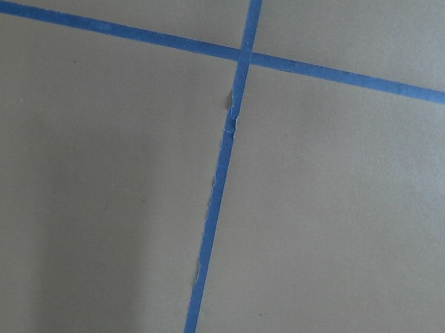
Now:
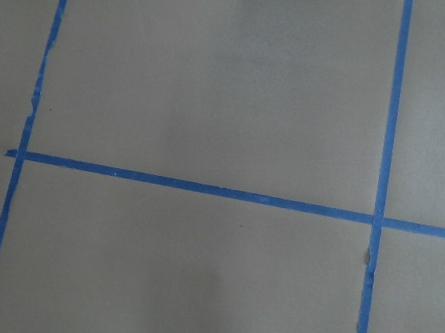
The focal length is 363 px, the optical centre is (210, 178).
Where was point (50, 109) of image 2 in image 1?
out of view
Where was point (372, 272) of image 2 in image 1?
[234, 119]
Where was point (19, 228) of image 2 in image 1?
out of view
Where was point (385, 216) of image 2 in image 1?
[254, 50]
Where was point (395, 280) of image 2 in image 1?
[260, 129]
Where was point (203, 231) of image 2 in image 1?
[25, 67]
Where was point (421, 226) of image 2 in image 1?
[296, 64]
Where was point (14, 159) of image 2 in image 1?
out of view
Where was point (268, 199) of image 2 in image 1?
[109, 26]
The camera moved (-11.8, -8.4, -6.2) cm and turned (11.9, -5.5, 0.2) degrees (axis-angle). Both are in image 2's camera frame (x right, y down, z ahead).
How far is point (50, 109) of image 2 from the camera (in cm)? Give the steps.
Same point in image 1: out of view, so can't triangulate
Depth by eye ≈ 42.3 cm
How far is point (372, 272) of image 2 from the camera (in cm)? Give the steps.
Same point in image 1: (234, 119)
Lens distortion: small
Corrected for the turn = (234, 119) rotated by (-11.9, 5.5, -0.2) degrees = (269, 195)
Disparity in x = 269 - 372 = -103 px
Pixels from centre = 269 - 210 = 59 px
Depth = (focal length × move right - pixels from centre × move ahead) / disparity = (363 × (-11.8) - 59 × (-6.2)) / (-103) = (-4283.4 - (-365.8)) / (-103) = -3917.6 / (-103) = 38.0 cm
